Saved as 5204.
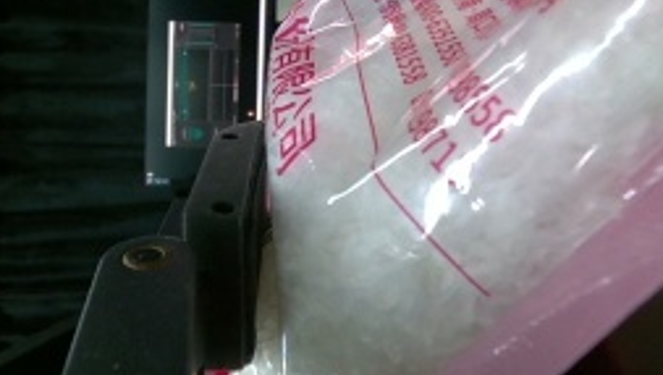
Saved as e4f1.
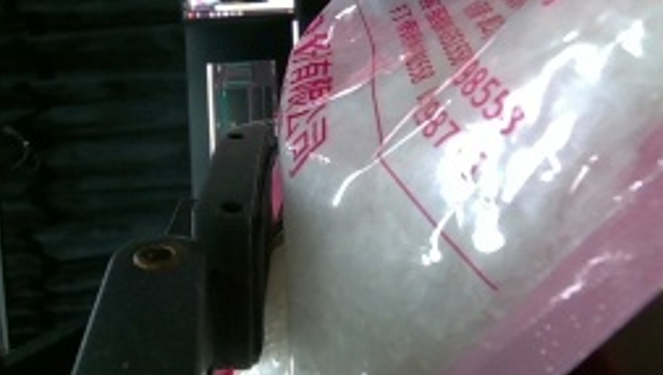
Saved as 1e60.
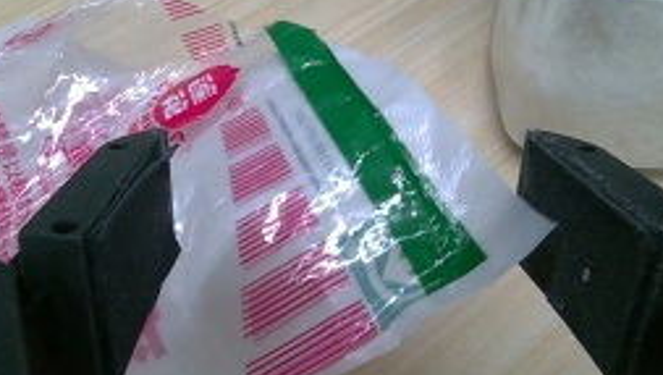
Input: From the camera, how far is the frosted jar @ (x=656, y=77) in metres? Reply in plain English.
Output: Relative to the camera, the frosted jar @ (x=656, y=77) sits at a depth of 0.14 m.
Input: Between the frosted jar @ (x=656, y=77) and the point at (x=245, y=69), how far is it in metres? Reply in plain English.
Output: The point at (x=245, y=69) and the frosted jar @ (x=656, y=77) are 0.10 m apart.
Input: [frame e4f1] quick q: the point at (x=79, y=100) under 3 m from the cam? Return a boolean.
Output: True
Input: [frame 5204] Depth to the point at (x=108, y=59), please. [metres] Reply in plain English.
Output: From where the picture was taken, the point at (x=108, y=59) is about 1.81 m away.
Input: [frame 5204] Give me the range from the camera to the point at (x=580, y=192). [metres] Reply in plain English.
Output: The camera's distance to the point at (x=580, y=192) comes out to 0.07 m.
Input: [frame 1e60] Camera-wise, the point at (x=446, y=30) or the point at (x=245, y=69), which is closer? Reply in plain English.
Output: Between the point at (x=446, y=30) and the point at (x=245, y=69), the lens is nearest to the point at (x=245, y=69).
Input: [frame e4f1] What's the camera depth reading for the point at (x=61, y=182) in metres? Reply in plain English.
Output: The depth at the point at (x=61, y=182) is 1.91 m.
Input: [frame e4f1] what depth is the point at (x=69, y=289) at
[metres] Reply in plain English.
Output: The point at (x=69, y=289) lies at roughly 2.00 m from the camera.
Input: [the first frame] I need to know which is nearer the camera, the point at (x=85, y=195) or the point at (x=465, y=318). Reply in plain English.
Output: Of the point at (x=85, y=195) and the point at (x=465, y=318), nearest the camera position is the point at (x=465, y=318).
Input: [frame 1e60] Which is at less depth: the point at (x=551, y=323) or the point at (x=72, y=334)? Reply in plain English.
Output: When the point at (x=551, y=323) and the point at (x=72, y=334) are compared by distance to the camera, the closer is the point at (x=72, y=334).
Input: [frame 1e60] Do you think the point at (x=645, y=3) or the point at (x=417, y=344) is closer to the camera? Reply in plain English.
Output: The point at (x=645, y=3) and the point at (x=417, y=344) differ in depth, and the closer of them is the point at (x=645, y=3).
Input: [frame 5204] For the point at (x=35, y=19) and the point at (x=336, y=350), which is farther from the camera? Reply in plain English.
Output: Measured from the camera, the farther of the point at (x=35, y=19) and the point at (x=336, y=350) is the point at (x=35, y=19).
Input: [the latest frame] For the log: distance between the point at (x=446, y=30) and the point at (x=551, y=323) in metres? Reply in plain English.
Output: Between the point at (x=446, y=30) and the point at (x=551, y=323), the distance is 0.11 m.
